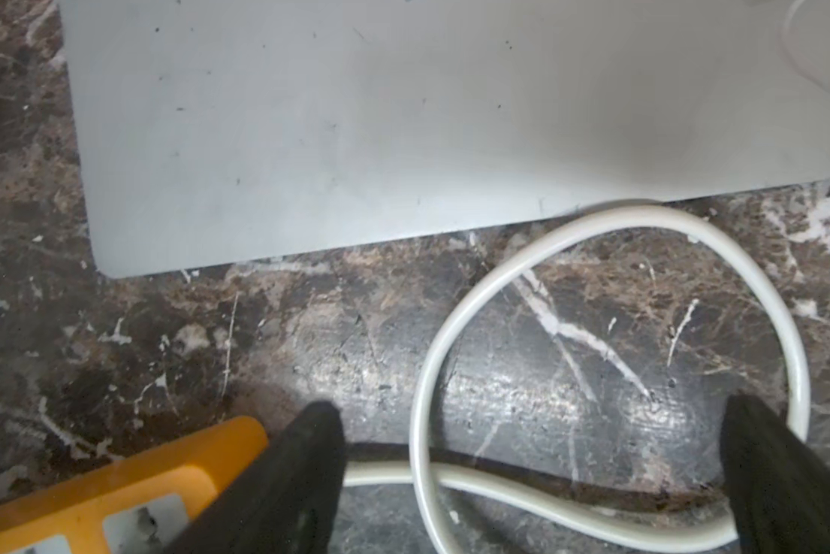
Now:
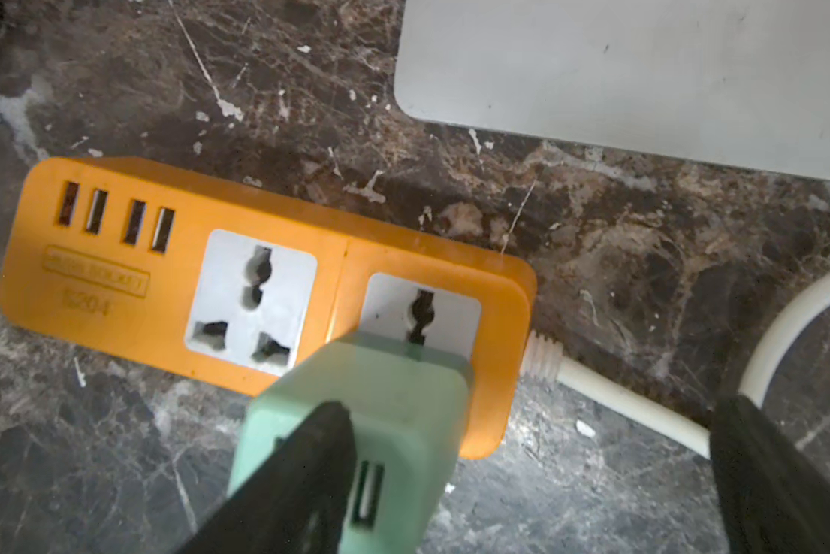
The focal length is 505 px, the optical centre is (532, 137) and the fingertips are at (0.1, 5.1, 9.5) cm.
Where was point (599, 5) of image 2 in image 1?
[226, 147]
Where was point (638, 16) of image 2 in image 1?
[257, 146]
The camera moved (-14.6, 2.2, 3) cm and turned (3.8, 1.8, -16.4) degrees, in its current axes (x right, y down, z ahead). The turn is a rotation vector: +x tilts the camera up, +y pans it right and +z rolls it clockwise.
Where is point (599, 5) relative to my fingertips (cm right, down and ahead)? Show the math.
Same point in image 1: (226, 147)
Lens distortion: small
With the camera's turn undone = (226, 147) rotated by (-3.8, -1.8, 16.4) degrees = (210, 90)
Disparity in x = 210 − 599 = -389 px
Pixels from centre = 210 − 532 = -322 px
Depth = (focal length × move right − pixels from centre × move ahead) ÷ disparity = (505 × (-14.6) − (-322) × 3) ÷ (-389) = (-7373 − (-966)) ÷ (-389) = -6407 ÷ (-389) = 16.5 cm
Right of the camera ≈ 2.2 cm
Down from the camera ≈ -4.0 cm
From the fingertips = (right, down, depth) − fingertips = (2.2, -4.0, 16.5) − (0.1, 5.1, 9.5) = (2.1, -9.1, 7.0) cm
Between the fingers? no
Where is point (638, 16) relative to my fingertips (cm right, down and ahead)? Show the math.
Same point in image 1: (257, 146)
Lens distortion: small
With the camera's turn undone = (257, 146) rotated by (-3.8, -1.8, 16.4) degrees = (241, 98)
Disparity in x = 241 − 638 = -397 px
Pixels from centre = 241 − 532 = -291 px
Depth = (focal length × move right − pixels from centre × move ahead) ÷ disparity = (505 × (-14.6) − (-291) × 3) ÷ (-397) = (-7373 − (-873)) ÷ (-397) = -6500 ÷ (-397) = 16.4 cm
Right of the camera ≈ 3.4 cm
Down from the camera ≈ -3.7 cm
From the fingertips = (right, down, depth) − fingertips = (3.4, -3.7, 16.4) − (0.1, 5.1, 9.5) = (3.3, -8.8, 6.9) cm
Between the fingers? no
